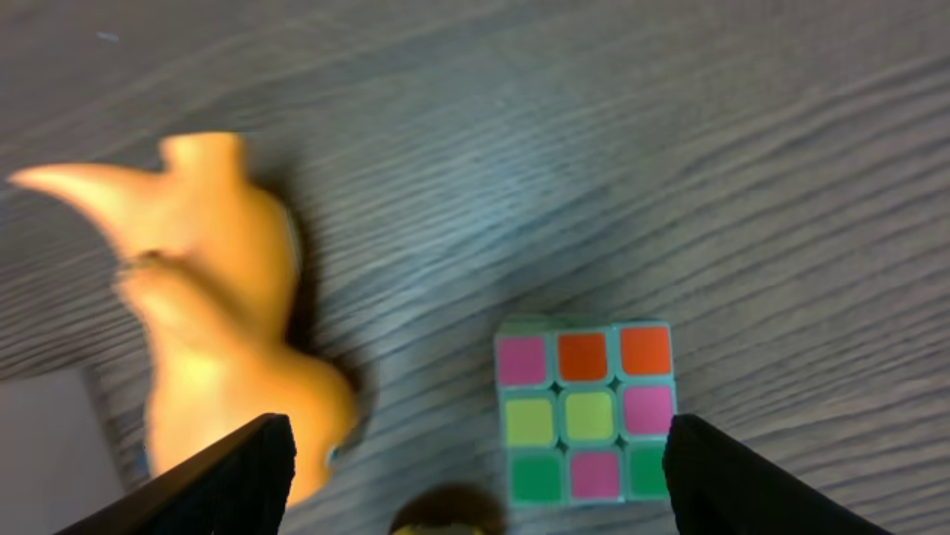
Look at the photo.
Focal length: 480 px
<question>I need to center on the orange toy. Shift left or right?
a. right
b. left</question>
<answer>b</answer>
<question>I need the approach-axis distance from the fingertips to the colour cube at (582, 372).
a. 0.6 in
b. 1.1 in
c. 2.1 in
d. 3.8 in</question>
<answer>c</answer>
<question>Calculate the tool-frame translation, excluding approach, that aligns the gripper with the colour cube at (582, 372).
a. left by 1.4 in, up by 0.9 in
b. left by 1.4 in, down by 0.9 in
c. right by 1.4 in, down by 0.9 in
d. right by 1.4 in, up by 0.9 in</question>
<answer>c</answer>
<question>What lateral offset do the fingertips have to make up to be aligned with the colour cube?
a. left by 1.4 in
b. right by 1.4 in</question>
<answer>b</answer>
